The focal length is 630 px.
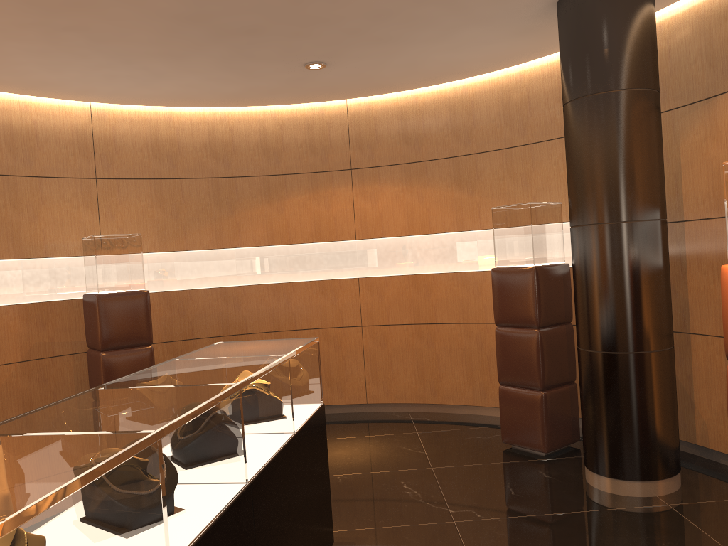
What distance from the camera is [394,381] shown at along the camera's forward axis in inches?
261

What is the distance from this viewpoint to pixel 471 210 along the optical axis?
20.4 ft

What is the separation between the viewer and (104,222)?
6.15m

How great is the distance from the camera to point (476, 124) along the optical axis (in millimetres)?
6133

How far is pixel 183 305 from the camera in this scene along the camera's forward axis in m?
6.50

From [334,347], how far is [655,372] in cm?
349

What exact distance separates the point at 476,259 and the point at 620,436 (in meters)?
2.51

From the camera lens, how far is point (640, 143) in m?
4.00

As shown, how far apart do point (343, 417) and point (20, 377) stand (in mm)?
3068

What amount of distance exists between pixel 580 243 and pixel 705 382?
1473 millimetres

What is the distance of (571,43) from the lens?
4159mm

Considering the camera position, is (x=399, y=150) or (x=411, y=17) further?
(x=399, y=150)

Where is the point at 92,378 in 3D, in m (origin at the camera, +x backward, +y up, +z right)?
(-5.51, -0.92, -2.38)

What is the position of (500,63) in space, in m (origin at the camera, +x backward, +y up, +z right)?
(-5.65, 1.88, 1.23)

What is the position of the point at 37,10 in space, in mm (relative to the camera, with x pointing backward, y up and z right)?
(-3887, 1620, -2014)

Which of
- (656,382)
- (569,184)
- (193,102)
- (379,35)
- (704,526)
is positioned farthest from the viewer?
(193,102)

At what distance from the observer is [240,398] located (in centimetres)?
230

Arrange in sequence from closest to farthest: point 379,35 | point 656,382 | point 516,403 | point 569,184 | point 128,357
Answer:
1. point 656,382
2. point 569,184
3. point 379,35
4. point 516,403
5. point 128,357

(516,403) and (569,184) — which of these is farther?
(516,403)

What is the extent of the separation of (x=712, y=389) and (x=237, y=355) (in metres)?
3.47

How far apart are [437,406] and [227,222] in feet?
9.56

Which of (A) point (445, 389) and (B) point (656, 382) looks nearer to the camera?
(B) point (656, 382)

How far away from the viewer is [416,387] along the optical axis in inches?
258
